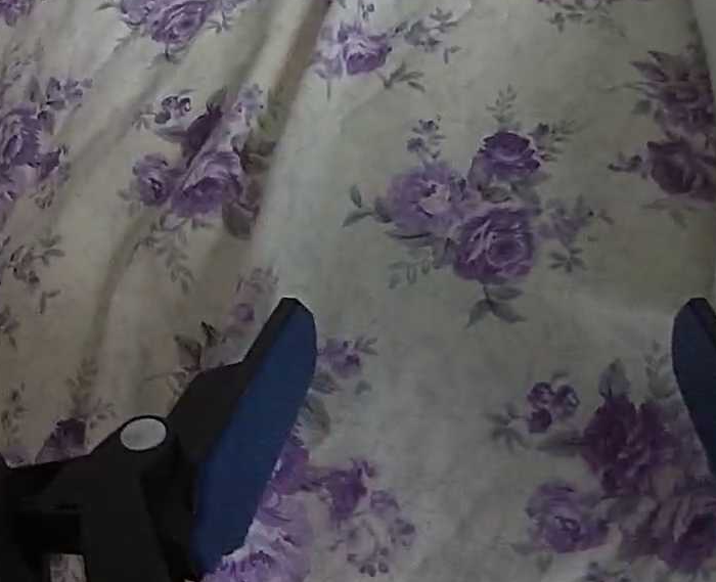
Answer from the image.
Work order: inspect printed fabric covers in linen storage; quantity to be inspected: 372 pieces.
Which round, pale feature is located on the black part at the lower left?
A whitish disc

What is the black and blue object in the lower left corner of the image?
It is a finger of a gripper.

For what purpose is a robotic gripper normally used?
Grasping and holding objects

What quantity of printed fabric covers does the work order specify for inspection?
The work order specifies 372 pieces.

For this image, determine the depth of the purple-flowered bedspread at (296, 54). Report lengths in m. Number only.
0.169

